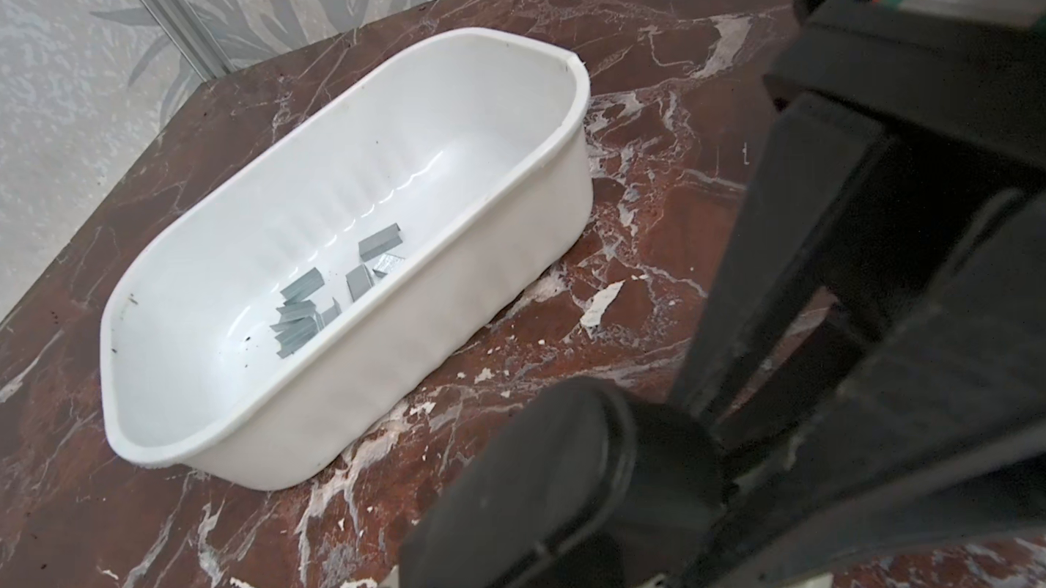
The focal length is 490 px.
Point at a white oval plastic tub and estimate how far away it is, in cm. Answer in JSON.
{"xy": [446, 149], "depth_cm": 32.4}
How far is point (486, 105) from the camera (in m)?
0.30
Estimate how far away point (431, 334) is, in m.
0.21
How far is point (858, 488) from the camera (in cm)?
6.6
